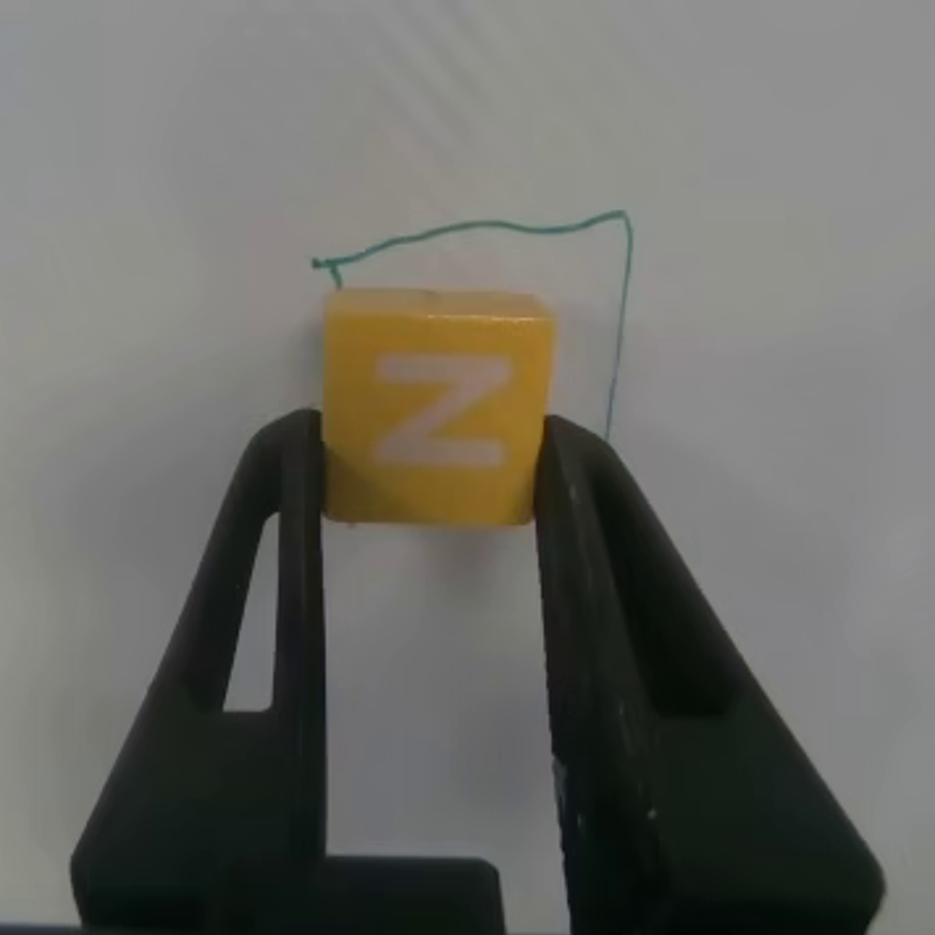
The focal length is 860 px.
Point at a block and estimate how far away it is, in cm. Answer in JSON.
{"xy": [437, 355], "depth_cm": 11.4}
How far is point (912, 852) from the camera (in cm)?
20.1
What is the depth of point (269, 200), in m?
0.133
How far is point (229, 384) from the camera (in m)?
0.145
